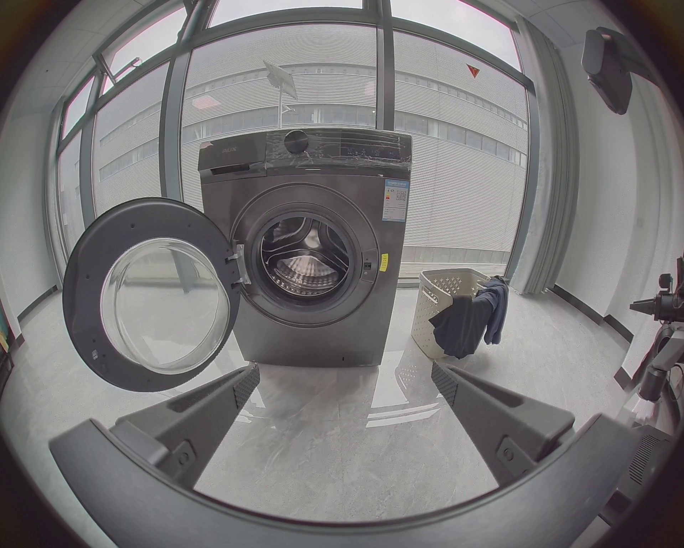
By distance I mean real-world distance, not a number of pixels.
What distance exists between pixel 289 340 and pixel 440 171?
1422 mm

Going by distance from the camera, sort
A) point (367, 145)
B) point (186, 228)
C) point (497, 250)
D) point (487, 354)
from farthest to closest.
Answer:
point (497, 250) > point (487, 354) > point (367, 145) > point (186, 228)

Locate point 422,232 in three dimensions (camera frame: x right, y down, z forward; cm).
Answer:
(61.3, -31.1, 131.7)

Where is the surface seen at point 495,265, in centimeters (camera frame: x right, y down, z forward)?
(150.1, -8.1, 148.7)

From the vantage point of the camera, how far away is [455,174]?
1141 millimetres

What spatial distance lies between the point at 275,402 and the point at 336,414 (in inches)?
8.80

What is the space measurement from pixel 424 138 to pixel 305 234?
1.086 metres

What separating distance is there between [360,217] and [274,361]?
2.130 feet

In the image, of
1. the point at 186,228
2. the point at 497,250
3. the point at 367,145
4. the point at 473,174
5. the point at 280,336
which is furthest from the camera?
the point at 497,250

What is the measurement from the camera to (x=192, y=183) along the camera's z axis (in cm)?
104.3

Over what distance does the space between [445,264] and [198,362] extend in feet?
5.469

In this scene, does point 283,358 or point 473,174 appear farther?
point 473,174

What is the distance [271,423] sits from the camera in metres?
0.490

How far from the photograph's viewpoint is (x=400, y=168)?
1.378ft

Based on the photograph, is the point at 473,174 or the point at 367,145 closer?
the point at 367,145

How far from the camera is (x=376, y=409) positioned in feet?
1.836

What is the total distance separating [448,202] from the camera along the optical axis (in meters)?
1.228

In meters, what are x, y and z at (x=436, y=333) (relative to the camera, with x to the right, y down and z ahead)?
(0.371, 0.233, 0.657)

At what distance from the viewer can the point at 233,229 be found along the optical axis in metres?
0.482

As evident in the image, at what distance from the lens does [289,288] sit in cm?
67.5

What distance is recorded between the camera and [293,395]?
1.971 ft

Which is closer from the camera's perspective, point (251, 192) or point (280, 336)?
point (251, 192)

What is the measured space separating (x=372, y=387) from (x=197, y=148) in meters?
1.780
